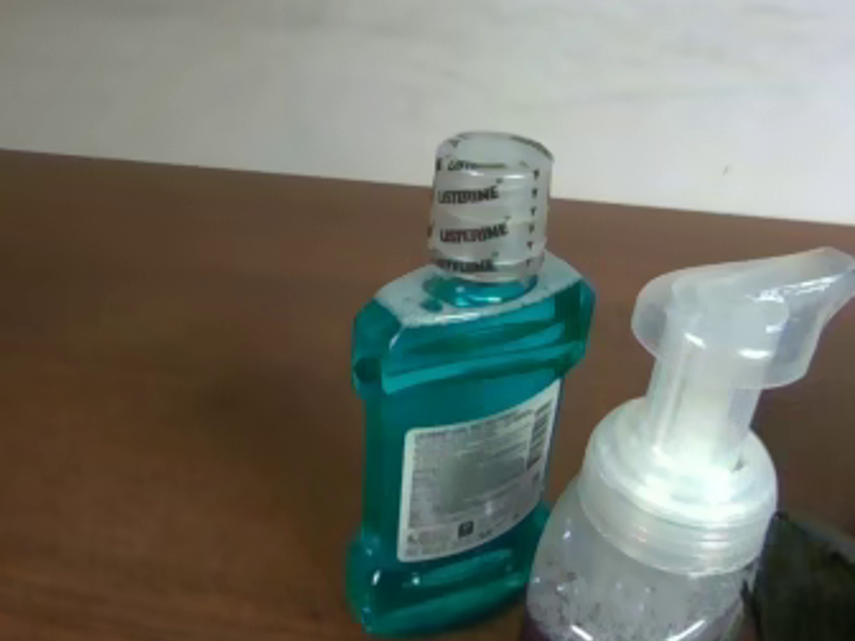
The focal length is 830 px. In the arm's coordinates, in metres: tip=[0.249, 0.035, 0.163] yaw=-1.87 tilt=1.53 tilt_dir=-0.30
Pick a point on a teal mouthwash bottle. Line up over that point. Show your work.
Teal mouthwash bottle: pixel (469, 420)
Going straight down, the gripper lands: below the image
Error right in the image ≈ 0.033 m
Error up in the image ≈ 0.123 m
Image right, in the arm's axes = (cos(yaw), sin(yaw)) = (cos(-1.87), sin(-1.87)) = (-0.295, -0.956)
Image up, in the arm's axes = (-sin(yaw), cos(yaw)) = (0.956, -0.295)
Move = error right × image right + error up × image up = 0.033 × (-0.295, -0.956) + 0.123 × (0.956, -0.295) = (0.108, -0.068) m
New position = tip + move = (0.249, 0.035) + (0.108, -0.068) = (0.357, -0.033) m
Length of the move = √(0.108² + (-0.068)²) = 0.128 m
Already lined up (within 0.02 m)? 0.128 ≥ 0.02, so no
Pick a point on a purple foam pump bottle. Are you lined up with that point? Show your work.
Purple foam pump bottle: pixel (683, 548)
Going straight down, the gripper lands: below the image
Error right in the image ≈ 0.069 m
Error up in the image ≈ 0.056 m
Image right, in the arm's axes = (cos(yaw), sin(yaw)) = (cos(-1.87), sin(-1.87)) = (-0.295, -0.956)
Image up, in the arm's axes = (-sin(yaw), cos(yaw)) = (0.956, -0.295)
Move = error right × image right + error up × image up = 0.069 × (-0.295, -0.956) + 0.056 × (0.956, -0.295) = (0.033, -0.082) m
New position = tip + move = (0.249, 0.035) + (0.033, -0.082) = (0.282, -0.047) m
Length of the move = √(0.033² + (-0.082)²) = 0.088 m
Lined up (within 0.02 m)? 0.088 ≥ 0.02, so no
